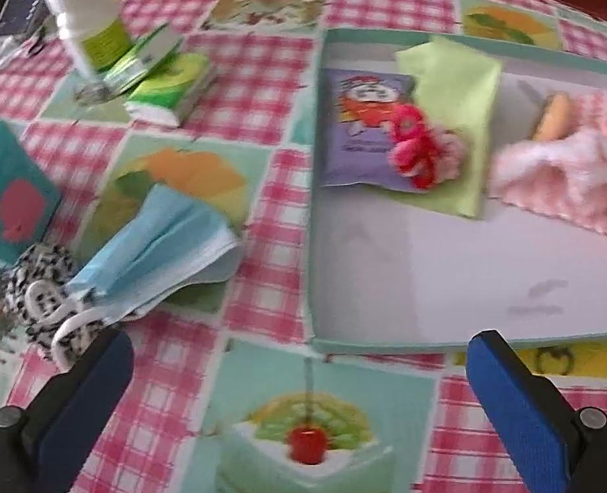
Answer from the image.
Judging by depth only, is the spot at pixel (570,91) nearer to the viewer than the spot at pixel (517,302)? (yes/no)
=> No.
What distance is the spot at pixel (161,185) from the camera at? Answer in cm. Reply in plain English.
=> The spot at pixel (161,185) has a depth from the camera of 23.6 centimeters.
What's the distance from my viewpoint to the spot at pixel (213,155)? Answer in cm. Reply in plain English.
=> The spot at pixel (213,155) lies at roughly 26.1 centimeters from the camera.
how far the spot at pixel (161,185) from the spot at pixel (213,155)
Answer in cm. Reply in plain English.
=> The estimated distance from the spot at pixel (213,155) to the spot at pixel (161,185) is 4.3 centimeters.
What's the distance from my viewpoint to the spot at pixel (351,453)? Answer in cm. Reply in plain English.
=> The z-distance from the camera to the spot at pixel (351,453) is 18.0 centimeters.
is the spot at pixel (250,482) closer than 9 centimeters to the camera
(yes/no)
=> No.
